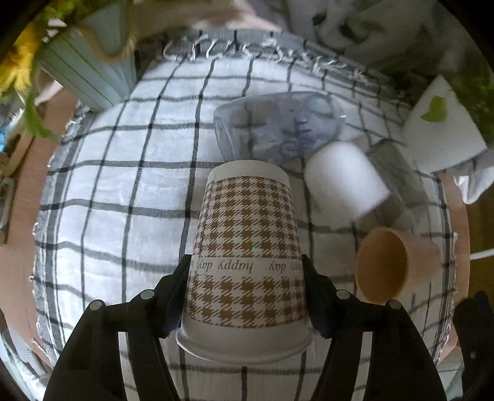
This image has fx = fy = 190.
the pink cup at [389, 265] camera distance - 14.6 centimeters
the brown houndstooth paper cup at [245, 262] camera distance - 7.2 centimeters
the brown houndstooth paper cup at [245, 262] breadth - 5.2 centimeters
